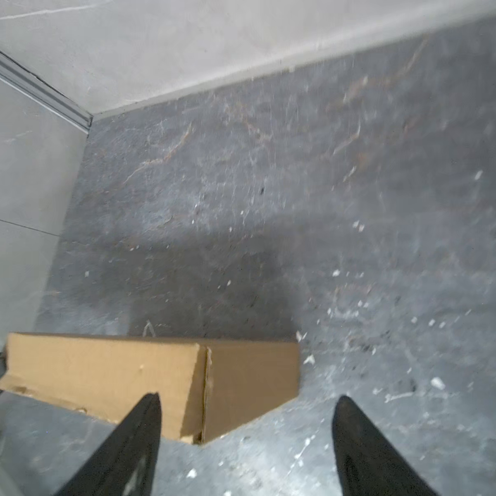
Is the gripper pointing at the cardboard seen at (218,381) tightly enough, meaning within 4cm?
No
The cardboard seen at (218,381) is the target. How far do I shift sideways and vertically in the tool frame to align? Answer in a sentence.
Go 1.6cm left and 6.3cm down.
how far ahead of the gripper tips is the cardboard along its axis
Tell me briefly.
6.1cm or so.
